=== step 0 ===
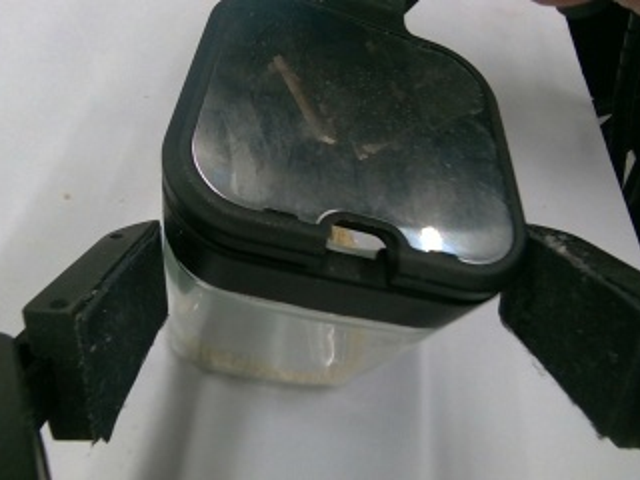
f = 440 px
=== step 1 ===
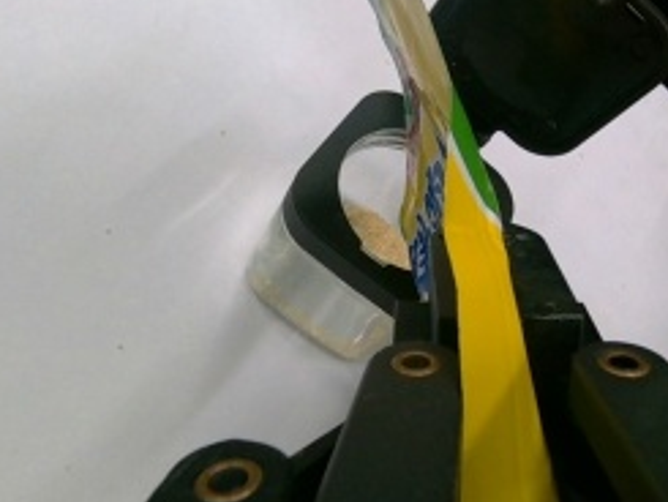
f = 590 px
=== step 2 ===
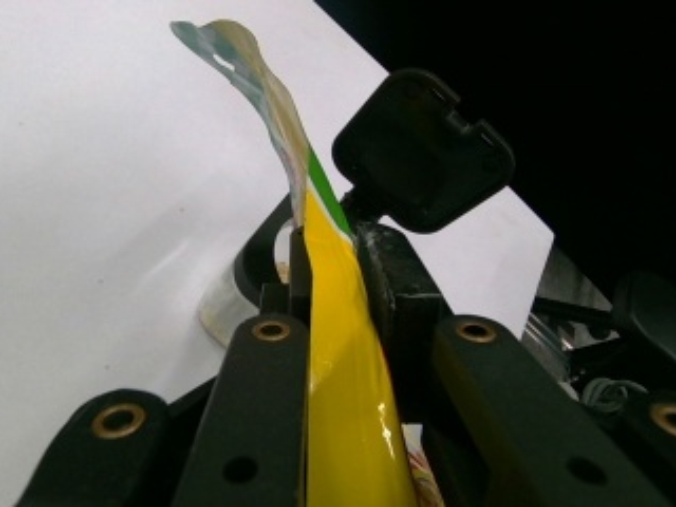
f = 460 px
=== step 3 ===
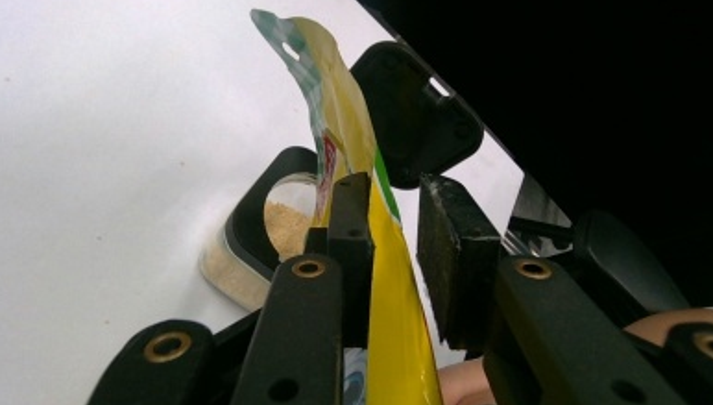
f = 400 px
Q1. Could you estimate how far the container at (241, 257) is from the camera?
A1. 20.1 cm

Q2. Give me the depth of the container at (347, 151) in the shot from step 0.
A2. 8.8 cm

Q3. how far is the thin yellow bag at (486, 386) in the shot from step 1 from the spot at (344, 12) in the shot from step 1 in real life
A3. 30.8 cm

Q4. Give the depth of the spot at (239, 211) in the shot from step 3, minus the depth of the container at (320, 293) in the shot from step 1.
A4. -7.6 cm

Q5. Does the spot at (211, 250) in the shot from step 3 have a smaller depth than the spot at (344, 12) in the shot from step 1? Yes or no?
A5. yes

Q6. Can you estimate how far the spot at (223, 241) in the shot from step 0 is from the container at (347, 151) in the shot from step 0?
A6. 3.2 cm

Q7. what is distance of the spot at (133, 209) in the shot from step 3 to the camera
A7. 24.7 cm

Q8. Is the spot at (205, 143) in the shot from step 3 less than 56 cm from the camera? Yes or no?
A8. yes

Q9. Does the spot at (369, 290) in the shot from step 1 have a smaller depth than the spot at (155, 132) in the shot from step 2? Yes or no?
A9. yes

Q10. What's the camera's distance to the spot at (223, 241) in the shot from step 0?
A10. 7.4 cm

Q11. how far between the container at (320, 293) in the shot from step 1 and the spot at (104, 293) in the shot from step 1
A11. 8.7 cm

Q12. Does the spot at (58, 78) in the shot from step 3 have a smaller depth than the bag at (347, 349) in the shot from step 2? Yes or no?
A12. no

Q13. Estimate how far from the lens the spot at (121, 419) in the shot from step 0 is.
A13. 12.7 cm

